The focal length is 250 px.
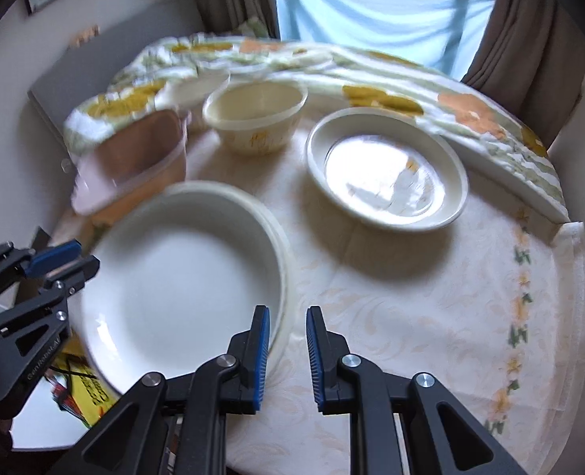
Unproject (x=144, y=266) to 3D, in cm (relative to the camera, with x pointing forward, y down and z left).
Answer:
(18.9, 2.4, 13.2)

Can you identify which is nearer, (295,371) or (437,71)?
(295,371)

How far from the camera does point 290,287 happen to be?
0.15 meters

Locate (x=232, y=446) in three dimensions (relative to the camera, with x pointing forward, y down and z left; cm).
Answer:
(12.9, 15.7, 4.4)

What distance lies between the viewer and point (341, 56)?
76.7cm

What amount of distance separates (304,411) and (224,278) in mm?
116

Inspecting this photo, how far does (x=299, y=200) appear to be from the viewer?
0.773 feet

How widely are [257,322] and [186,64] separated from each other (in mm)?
1074

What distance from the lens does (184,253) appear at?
0.631 feet

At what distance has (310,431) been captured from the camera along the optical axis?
13.6cm

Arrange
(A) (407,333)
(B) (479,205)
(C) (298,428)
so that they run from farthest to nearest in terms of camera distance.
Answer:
(B) (479,205)
(A) (407,333)
(C) (298,428)

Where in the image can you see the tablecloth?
(424, 307)

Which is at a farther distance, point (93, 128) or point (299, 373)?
point (93, 128)

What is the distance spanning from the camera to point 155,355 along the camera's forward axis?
0.501ft

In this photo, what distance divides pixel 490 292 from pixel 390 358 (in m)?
0.13

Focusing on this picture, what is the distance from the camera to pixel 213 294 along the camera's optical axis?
6.84 inches

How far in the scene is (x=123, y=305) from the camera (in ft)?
0.55

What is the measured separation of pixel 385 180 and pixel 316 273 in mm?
130

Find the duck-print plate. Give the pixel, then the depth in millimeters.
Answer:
[385,176], 248 millimeters
